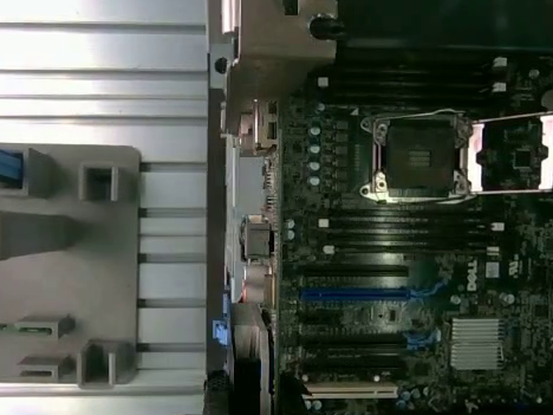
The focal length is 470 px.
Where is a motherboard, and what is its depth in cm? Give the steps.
Position in the image: (422, 176)
Opposite edges: (425, 62), (428, 412)
Apparent span = sqrt((428 - 425)^2 + (412 - 62)^2) = 350 px
True span ≈ 30.0 cm
Distance from the camera = focal length * true span / apparent span = 470 * 30.0 / 350 = 40.3 cm
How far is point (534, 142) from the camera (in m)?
0.396
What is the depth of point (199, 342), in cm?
41.3
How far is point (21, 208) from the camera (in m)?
0.399
